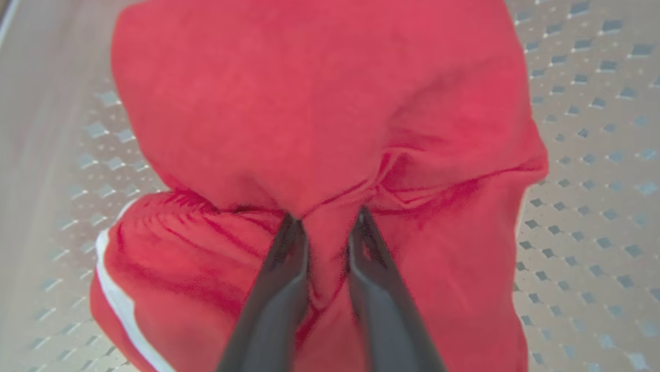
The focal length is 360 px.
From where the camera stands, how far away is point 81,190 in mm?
151

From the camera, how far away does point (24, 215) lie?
0.13 metres

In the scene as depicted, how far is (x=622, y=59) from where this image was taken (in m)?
0.12

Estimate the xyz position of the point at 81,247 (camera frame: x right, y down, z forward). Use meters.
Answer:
(-0.111, 0.028, 0.161)

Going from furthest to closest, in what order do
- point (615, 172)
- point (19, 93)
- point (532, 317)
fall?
point (532, 317) > point (615, 172) > point (19, 93)

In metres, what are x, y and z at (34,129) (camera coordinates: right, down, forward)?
(-0.101, -0.019, 0.123)

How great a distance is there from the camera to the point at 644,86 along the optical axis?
11.7cm

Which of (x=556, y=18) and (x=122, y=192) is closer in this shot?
(x=556, y=18)

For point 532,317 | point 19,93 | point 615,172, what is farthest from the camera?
point 532,317

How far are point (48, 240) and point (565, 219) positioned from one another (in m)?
0.22

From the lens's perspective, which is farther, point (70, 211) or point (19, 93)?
point (70, 211)

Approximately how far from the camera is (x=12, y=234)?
0.425ft

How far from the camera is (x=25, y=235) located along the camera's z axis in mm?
134

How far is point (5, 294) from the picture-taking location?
134 mm

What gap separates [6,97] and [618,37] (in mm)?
198

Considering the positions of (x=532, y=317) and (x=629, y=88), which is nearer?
(x=629, y=88)

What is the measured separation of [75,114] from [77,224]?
4.9 cm

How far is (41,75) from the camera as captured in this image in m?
0.12

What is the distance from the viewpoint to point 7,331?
139 millimetres

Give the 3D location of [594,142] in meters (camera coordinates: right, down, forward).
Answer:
(0.108, -0.018, 0.143)

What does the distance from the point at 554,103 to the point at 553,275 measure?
7.7 cm

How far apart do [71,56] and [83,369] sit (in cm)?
15.4
